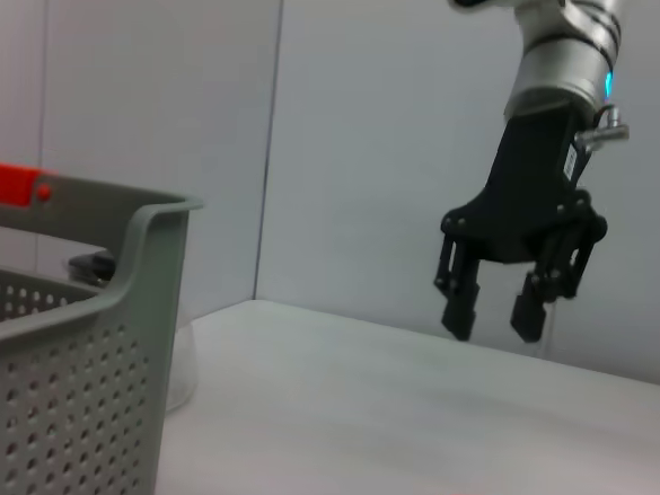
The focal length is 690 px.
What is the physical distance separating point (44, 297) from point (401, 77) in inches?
22.58

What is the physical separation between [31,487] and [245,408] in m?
0.328

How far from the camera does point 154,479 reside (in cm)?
35.4

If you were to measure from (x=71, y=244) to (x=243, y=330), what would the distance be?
0.247 metres

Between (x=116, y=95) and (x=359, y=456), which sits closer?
(x=359, y=456)

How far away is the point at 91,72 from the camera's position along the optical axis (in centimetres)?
60.5

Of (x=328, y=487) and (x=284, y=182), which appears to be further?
(x=284, y=182)

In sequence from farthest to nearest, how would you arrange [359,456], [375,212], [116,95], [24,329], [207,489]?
[375,212] > [116,95] > [359,456] > [207,489] > [24,329]

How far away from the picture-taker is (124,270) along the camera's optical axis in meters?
0.287

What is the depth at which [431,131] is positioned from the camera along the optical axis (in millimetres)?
860

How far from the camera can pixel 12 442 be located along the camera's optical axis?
0.819 feet

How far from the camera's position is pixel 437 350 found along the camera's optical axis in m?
0.818

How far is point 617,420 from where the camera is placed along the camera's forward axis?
0.661 m

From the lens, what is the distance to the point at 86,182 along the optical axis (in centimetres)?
39.5

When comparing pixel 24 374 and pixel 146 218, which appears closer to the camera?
pixel 24 374

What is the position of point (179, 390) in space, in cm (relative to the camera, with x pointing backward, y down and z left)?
(-57.9, 12.0, 12.6)

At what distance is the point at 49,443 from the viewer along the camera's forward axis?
0.877 ft

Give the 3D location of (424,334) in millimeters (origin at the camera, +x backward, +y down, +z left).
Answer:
(-884, 112, -122)

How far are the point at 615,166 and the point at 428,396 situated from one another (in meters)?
0.363

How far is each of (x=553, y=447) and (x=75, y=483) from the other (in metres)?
0.423

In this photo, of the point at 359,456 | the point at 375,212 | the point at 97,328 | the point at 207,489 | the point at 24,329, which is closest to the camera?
the point at 24,329

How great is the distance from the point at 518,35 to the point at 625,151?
0.604 ft

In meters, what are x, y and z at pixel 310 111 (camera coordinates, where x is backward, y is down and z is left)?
(-0.904, -0.180, 0.025)
